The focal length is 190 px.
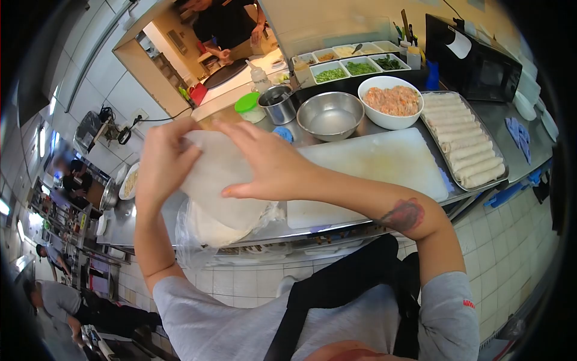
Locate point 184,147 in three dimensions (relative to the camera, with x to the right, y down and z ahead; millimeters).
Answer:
(-112, -47, 190)

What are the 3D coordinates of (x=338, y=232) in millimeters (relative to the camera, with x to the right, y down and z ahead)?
(152, 119, 469)

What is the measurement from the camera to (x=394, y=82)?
40.8cm

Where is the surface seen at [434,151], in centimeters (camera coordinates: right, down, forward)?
(38.2, -9.0, 33.8)

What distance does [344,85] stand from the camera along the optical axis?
1.860 ft

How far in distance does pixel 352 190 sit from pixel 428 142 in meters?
0.34

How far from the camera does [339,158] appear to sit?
1.368 feet

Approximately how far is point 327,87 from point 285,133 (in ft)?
0.78

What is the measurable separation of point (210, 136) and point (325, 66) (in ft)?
1.78

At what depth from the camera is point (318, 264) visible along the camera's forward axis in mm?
1128

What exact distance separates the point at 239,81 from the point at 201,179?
104.3cm

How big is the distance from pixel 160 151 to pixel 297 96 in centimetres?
47.6

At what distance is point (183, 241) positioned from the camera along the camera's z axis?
445mm

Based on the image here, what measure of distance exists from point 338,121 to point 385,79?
211 mm

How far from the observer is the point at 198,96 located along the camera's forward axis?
992 mm

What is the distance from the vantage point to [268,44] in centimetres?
109.2

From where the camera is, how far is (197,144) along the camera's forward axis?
0.20 meters

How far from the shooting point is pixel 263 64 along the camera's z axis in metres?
0.94
